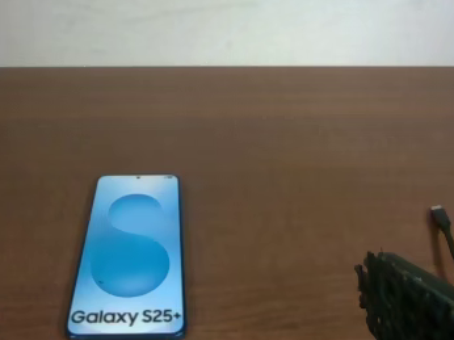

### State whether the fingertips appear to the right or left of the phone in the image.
right

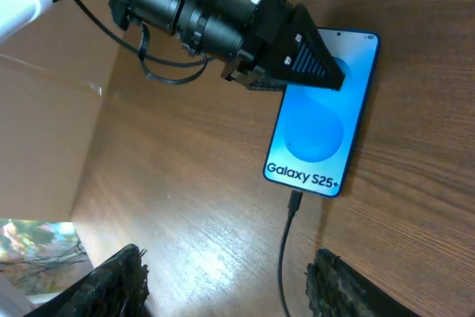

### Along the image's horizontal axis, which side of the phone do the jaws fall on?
left

